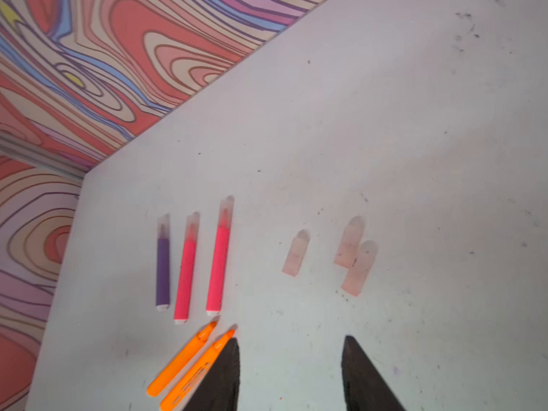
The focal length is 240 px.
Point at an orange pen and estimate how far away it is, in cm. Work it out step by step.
Position in the image: (198, 342)
Endpoints: (149, 395), (216, 322)
Size in the image = sqrt((216 - 149)**2 + (395 - 322)**2) = 99 px
True size ~ 11.9 cm
Depth = focal length * true size / size in the image = 240 * 11.9 / 99 = 28.8 cm
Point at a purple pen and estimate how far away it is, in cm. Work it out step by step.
Position in the image: (162, 243)
Endpoints: (162, 311), (164, 215)
Size in the image = sqrt((164 - 162)**2 + (311 - 215)**2) = 96 px
True size ~ 14.3 cm
Depth = focal length * true size / size in the image = 240 * 14.3 / 96 = 35.8 cm
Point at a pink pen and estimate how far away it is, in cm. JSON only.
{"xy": [181, 314], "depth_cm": 30.0}
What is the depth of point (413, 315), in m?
0.19
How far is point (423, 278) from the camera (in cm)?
19.2
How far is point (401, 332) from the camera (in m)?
0.19
